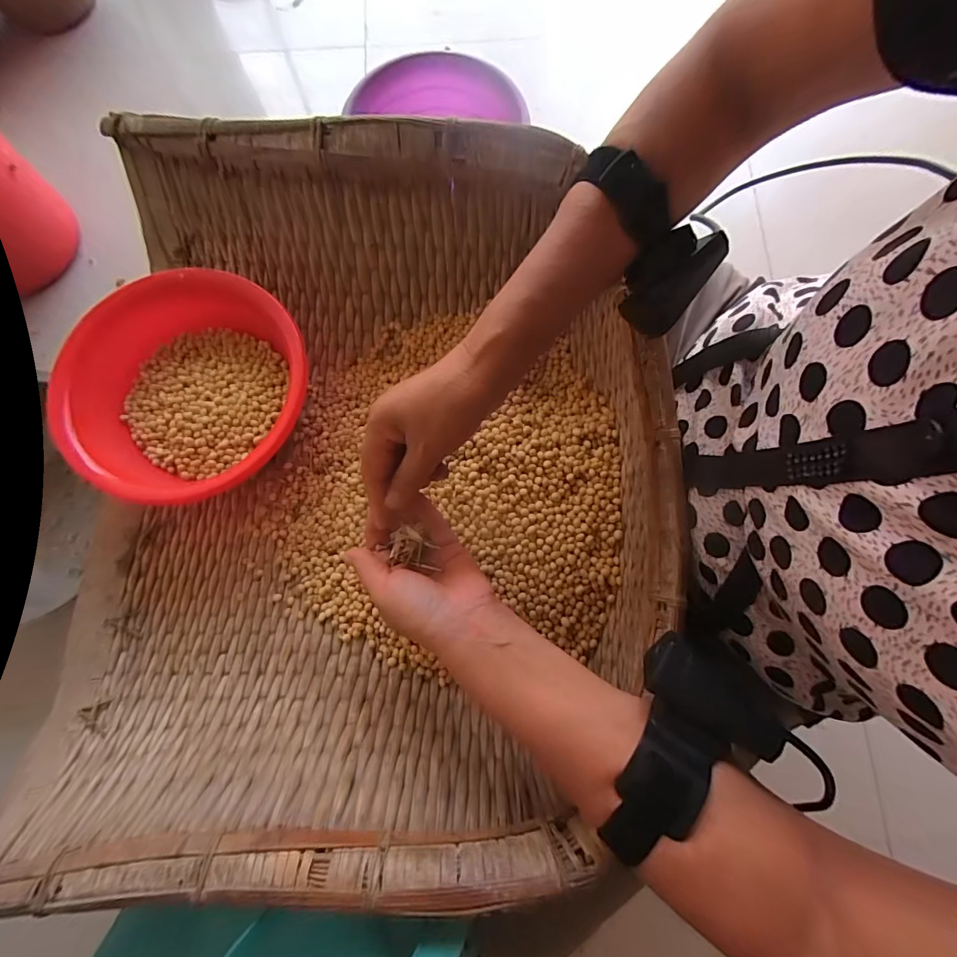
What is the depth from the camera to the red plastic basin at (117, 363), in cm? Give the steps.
Opposite edges: (47, 388), (307, 386)
Actual span across the view ≈ 25.4 cm
Apparent span = sqrt((307 - 47)^2 + (388 - 386)^2) = 260 px
Focal length ≈ 430 px
Depth = focal length * actual span / apparent span = 430 * 25.4 / 260 = 42.0 cm
